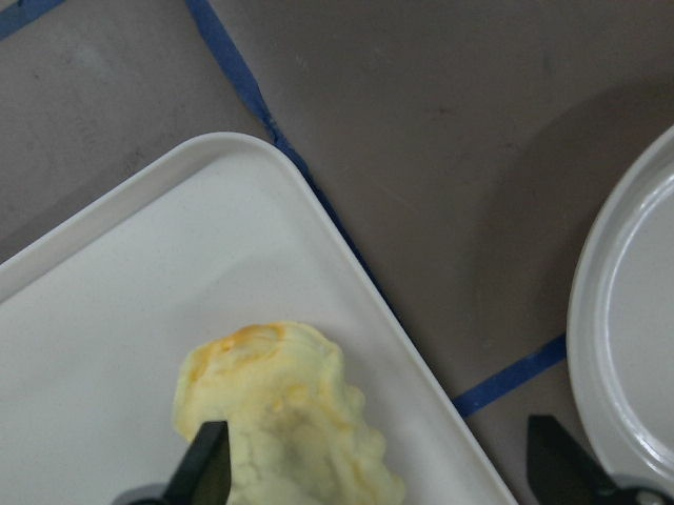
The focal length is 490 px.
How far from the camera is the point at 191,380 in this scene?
0.585 ft

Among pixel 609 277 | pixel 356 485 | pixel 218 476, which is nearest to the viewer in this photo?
pixel 218 476

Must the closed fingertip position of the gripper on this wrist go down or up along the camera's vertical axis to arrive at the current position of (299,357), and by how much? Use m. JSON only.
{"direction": "up", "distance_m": 0.022}

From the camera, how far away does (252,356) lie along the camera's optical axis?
17.4 centimetres

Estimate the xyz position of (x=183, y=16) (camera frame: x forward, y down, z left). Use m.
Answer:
(0.202, -0.097, 0.066)

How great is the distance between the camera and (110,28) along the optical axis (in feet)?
0.66

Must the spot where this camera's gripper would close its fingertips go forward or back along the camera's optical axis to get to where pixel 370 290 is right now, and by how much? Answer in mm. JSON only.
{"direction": "forward", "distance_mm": 43}

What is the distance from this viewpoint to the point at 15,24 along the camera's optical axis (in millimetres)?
200

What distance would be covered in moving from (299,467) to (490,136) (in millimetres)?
151

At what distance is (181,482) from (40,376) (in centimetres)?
13.4

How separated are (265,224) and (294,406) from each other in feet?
0.25

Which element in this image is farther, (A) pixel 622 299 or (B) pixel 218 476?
(A) pixel 622 299

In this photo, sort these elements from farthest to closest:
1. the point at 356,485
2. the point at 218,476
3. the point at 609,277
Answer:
the point at 609,277 → the point at 356,485 → the point at 218,476

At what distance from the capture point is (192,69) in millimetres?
203

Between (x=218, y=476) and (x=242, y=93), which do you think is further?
(x=242, y=93)

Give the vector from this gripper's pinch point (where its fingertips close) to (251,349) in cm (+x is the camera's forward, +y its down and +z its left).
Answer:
(1.6, -2.4, 4.4)

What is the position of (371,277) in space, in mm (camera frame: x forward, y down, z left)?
(210, 12, -12)

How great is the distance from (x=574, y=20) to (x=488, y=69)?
42 millimetres

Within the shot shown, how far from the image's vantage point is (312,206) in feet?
0.66

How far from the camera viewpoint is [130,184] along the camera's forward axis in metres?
0.20

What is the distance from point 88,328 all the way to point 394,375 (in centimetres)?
13.2

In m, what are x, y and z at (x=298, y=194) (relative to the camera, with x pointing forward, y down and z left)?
(0.203, -0.023, 0.019)

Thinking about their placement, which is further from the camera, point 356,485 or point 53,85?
point 53,85

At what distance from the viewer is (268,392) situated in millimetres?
169

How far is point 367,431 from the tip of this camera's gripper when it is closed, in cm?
2.1

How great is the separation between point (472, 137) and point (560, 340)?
0.10 metres

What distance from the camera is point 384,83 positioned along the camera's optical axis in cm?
20.5
